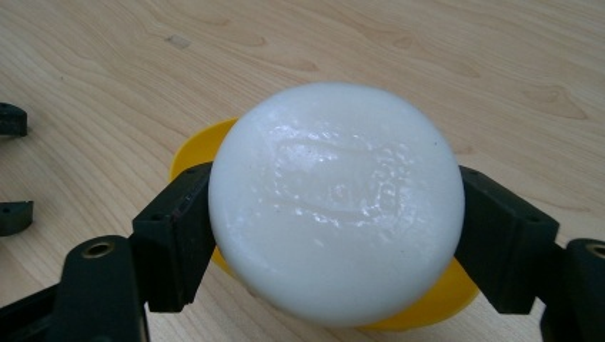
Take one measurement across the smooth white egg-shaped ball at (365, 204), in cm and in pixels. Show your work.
Actual span ~ 6.1 cm
Edges: (210, 204), (463, 204)
Span in the image = 463 - 210 = 253 px
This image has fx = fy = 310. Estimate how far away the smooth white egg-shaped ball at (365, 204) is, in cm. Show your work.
Distance = focal length * actual span / span in the image = 310 * 6.1 / 253 = 7.5 cm
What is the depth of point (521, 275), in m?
0.07
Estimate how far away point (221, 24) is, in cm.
25.2
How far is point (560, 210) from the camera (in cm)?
16.5
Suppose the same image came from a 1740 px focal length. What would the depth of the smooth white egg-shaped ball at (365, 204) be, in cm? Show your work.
Distance = focal length * actual span / span in the image = 1740 * 6.1 / 253 = 42.0 cm
